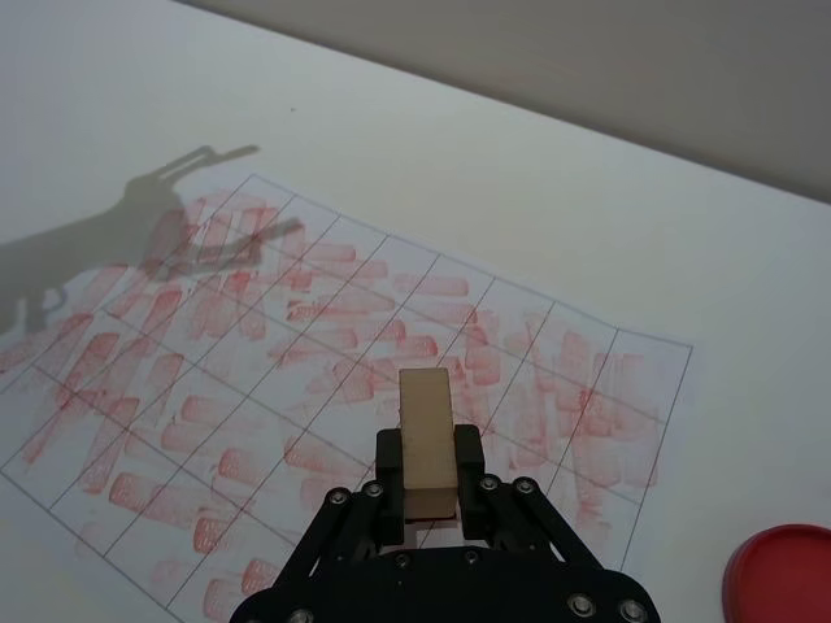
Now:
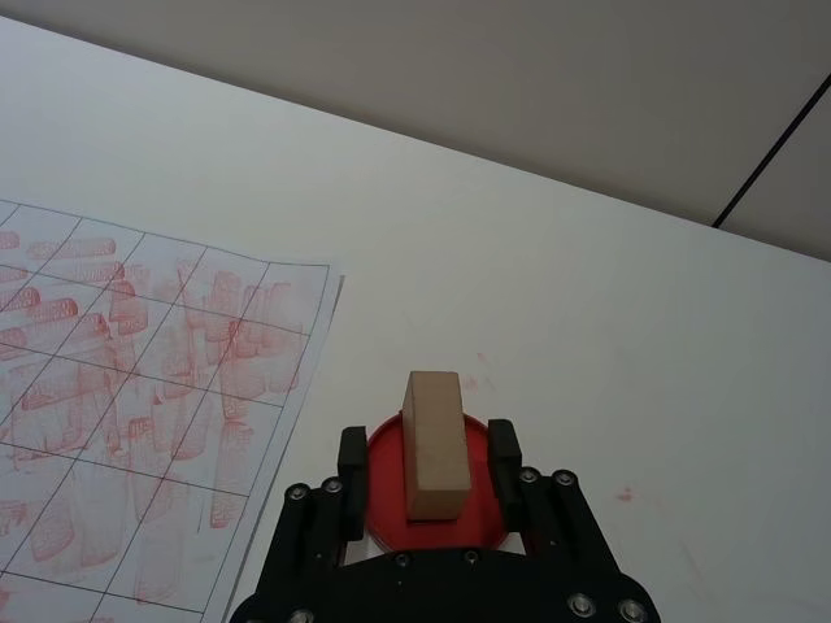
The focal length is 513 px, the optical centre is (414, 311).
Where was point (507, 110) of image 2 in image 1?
out of view
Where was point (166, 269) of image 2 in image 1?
[516, 320]
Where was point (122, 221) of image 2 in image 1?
[473, 262]
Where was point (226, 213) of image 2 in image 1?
[573, 266]
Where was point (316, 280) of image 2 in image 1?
[671, 359]
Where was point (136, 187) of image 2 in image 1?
[486, 228]
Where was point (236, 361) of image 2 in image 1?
[589, 438]
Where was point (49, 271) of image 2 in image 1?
[413, 306]
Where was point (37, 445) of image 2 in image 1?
hidden
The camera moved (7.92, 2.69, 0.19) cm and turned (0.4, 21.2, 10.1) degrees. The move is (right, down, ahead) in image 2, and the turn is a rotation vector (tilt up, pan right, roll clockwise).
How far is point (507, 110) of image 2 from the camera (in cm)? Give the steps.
Same point in image 1: out of view, so can't triangulate
Depth by eye ≈ 32.0 cm
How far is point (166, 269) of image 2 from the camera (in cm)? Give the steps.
Same point in image 1: (516, 320)
Lens distortion: small
Without the rotation = (516, 320) rotated by (-0.4, -21.2, -10.1) degrees = (325, 322)
Parallax in x = 325 - 166 = 159 px
Pixels from centre = 325 - 414 = -89 px
Depth = (focal length * move right - pixels from centre * move ahead) / parallax = (513 * 7.92 - (-89) * 0.19) / 159 = (4062.96 - (-16.91)) / 159 = 4079.87 / 159 = 25.7 cm
